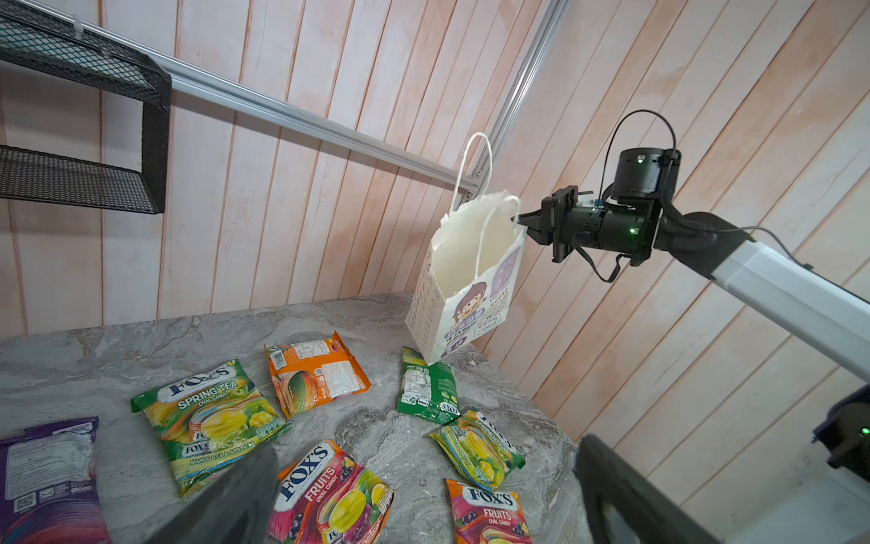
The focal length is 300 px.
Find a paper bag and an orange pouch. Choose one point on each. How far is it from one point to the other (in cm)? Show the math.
Paper bag: pixel (448, 323), depth ≈ 49.7 cm
Orange pouch: pixel (315, 369), depth ≈ 52.7 cm
Gap in the image plane ≈ 24.0 cm
Depth gap = 52.7 - 49.7 = 3.0 cm
Distance = √(gap in the image plane² + depth gap²) = √(24.0² + 3.0²) = 24.2 cm
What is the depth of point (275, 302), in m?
0.662
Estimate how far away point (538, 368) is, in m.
0.836
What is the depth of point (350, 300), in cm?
80.0
